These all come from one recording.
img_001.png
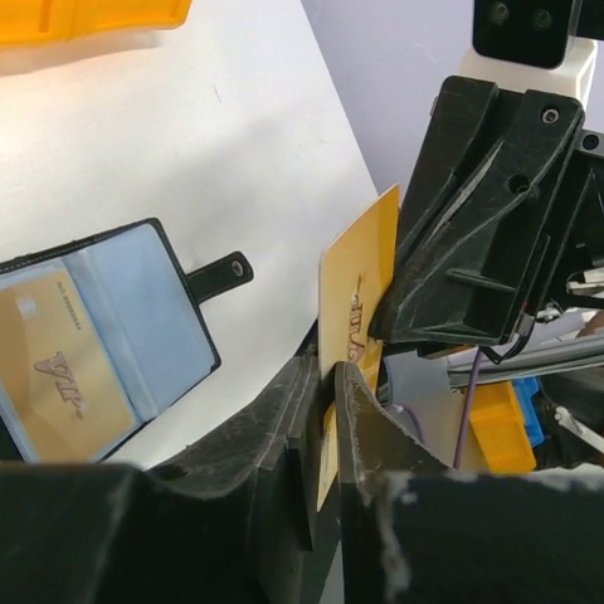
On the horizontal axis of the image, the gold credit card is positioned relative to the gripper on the left.
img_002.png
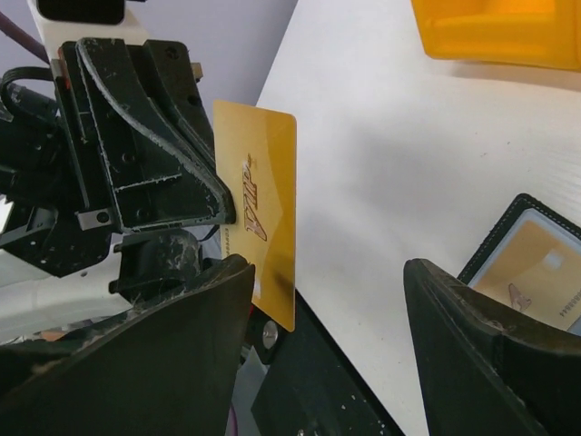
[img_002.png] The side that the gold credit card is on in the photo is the right.
